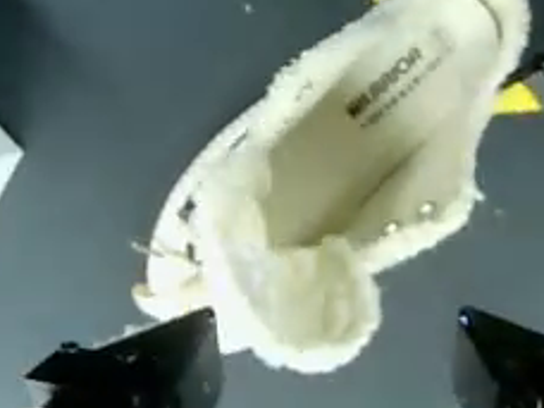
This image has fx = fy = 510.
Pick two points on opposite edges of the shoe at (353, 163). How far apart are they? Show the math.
Actual size ≈ 9.6 cm
Endpoints: (266, 93), (446, 237)
Apparent size = sqrt((446 - 266)^2 + (237 - 93)^2) = 231 px
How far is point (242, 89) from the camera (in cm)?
28.8
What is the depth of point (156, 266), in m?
0.283
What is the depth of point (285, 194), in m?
0.282
